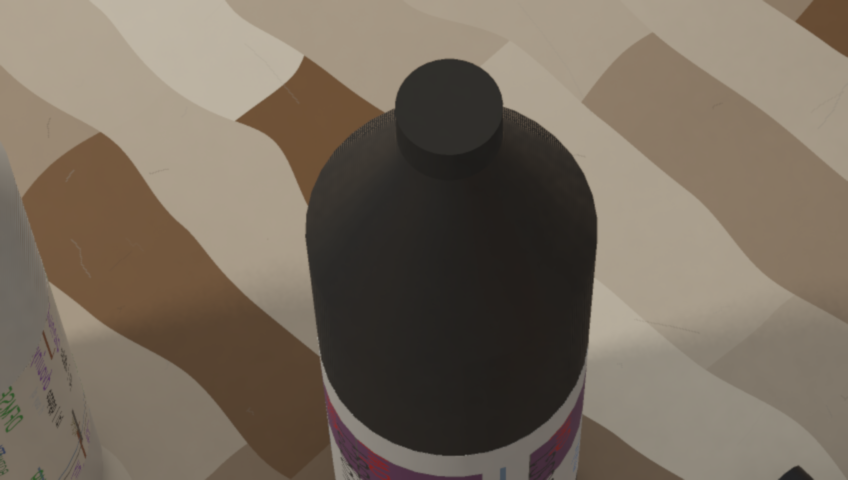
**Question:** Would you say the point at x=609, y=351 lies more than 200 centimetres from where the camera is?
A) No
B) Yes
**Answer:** A

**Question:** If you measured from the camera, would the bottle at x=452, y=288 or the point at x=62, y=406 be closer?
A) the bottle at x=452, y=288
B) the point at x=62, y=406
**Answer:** A

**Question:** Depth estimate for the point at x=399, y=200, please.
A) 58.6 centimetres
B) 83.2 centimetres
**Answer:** B

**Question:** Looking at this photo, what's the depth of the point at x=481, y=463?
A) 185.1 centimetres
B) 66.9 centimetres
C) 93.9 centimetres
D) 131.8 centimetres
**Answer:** C

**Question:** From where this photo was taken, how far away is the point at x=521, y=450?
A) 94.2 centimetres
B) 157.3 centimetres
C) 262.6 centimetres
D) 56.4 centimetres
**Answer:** A

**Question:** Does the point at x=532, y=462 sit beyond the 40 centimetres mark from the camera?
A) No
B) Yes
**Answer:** B

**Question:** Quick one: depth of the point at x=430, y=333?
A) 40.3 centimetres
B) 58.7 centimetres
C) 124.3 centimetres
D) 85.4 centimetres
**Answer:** D

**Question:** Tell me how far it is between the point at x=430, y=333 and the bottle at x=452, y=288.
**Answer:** 1.8 centimetres

